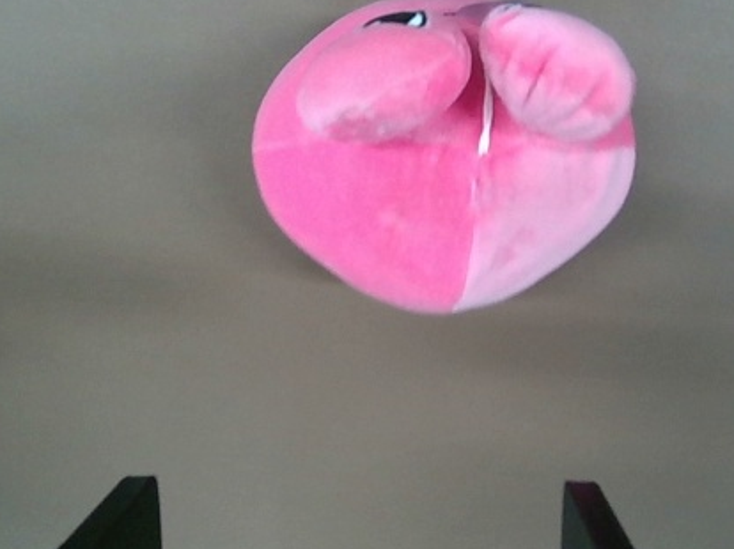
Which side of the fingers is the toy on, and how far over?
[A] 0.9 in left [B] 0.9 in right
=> [B]
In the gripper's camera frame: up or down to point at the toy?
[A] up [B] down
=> [A]
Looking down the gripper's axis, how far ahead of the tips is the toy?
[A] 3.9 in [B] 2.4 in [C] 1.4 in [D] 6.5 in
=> [A]
